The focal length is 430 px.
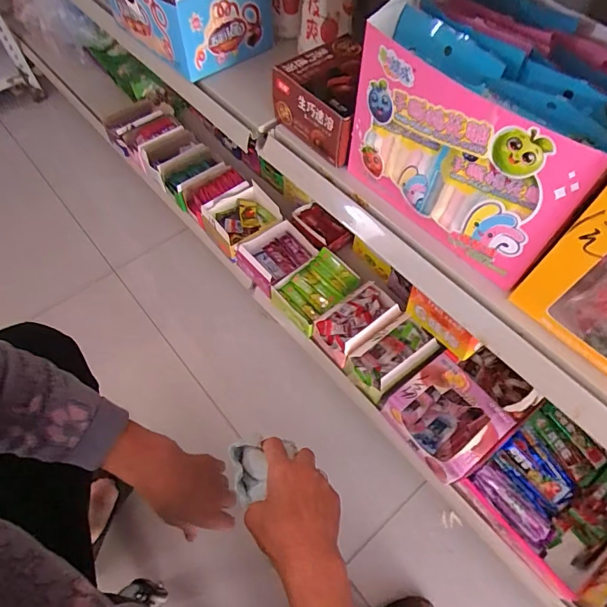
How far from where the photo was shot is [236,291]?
1.178 metres

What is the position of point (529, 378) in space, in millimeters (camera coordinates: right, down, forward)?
(217, 72, 410)

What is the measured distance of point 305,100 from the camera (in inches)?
18.59

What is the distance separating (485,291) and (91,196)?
1359 mm

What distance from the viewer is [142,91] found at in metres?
0.956

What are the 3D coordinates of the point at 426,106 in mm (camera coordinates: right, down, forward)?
(104, -166, 358)

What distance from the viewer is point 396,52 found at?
1.156ft

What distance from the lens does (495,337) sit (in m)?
0.426

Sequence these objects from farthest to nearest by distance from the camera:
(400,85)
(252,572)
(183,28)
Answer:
1. (252,572)
2. (183,28)
3. (400,85)

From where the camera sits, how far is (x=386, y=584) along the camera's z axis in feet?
2.431

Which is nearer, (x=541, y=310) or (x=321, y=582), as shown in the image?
(x=321, y=582)

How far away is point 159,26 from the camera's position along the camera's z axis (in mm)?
544

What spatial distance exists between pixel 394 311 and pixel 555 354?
1.013ft

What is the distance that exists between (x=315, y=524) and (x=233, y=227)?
0.577m

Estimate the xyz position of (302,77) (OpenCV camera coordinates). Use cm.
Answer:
(-0.1, -25.9, 48.8)

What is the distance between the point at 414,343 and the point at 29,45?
4.077ft

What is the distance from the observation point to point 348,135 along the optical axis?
18.23 inches

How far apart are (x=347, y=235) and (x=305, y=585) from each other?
0.584 m

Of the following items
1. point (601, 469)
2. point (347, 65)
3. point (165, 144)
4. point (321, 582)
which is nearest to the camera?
point (321, 582)

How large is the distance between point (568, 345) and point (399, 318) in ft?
1.030

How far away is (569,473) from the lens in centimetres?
61.0

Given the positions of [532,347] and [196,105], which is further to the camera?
[196,105]

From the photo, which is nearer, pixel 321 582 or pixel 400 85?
pixel 321 582
